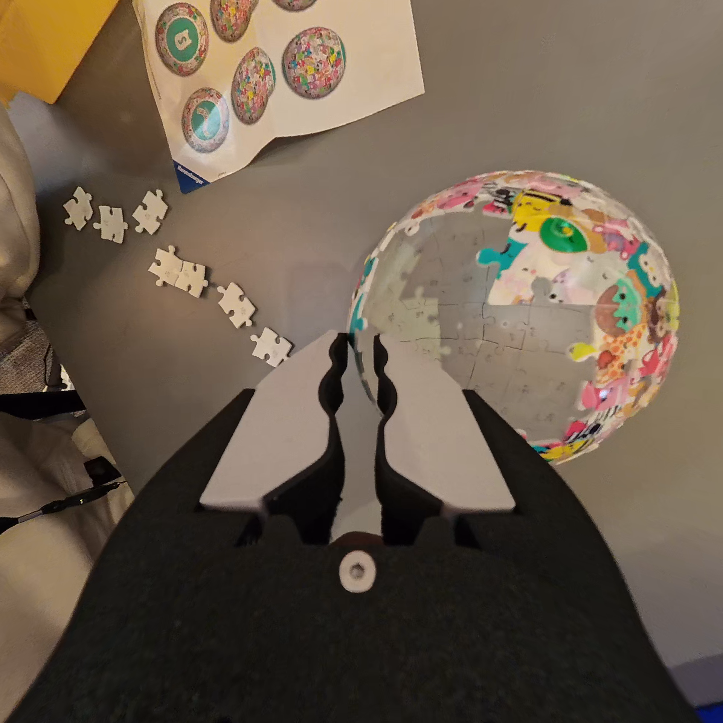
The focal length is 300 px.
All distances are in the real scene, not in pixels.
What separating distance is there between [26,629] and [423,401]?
406 mm

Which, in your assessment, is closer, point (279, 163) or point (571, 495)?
point (571, 495)

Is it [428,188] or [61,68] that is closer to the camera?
[428,188]

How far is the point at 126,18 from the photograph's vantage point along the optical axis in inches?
9.72

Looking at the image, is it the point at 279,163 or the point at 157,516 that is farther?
the point at 279,163

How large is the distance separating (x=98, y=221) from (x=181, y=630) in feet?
1.214

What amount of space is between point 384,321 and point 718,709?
349 millimetres

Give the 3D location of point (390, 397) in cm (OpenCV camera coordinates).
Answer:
(0.9, 1.1, 9.5)

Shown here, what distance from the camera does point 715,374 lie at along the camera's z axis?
0.594 feet

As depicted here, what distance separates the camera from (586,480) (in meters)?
0.208

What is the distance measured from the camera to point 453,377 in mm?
105

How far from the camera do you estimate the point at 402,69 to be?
0.202m

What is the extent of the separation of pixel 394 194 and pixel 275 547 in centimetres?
22.4

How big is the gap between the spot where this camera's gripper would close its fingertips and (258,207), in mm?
171

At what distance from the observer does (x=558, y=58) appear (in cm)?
17.9

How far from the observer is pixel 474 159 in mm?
199

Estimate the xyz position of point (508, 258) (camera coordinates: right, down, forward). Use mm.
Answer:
(44, -31, 91)

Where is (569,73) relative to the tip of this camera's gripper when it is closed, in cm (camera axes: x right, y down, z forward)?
(12.3, -16.0, 3.6)

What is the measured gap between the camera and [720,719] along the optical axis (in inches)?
7.83

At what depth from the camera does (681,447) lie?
0.626ft

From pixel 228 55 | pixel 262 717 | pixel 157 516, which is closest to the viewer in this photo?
pixel 262 717

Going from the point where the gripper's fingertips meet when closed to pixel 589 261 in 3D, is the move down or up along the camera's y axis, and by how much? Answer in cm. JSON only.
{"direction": "up", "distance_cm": 1.8}

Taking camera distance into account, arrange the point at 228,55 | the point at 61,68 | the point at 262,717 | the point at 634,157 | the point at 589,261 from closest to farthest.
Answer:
the point at 262,717, the point at 589,261, the point at 634,157, the point at 228,55, the point at 61,68

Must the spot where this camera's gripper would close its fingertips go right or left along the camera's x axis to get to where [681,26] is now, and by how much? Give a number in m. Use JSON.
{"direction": "right", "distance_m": 0.173}

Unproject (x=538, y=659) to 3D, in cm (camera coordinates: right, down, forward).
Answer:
(2.4, 4.0, 4.1)

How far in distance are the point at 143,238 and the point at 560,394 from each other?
0.338 metres

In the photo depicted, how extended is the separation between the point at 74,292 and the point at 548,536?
1.381 feet
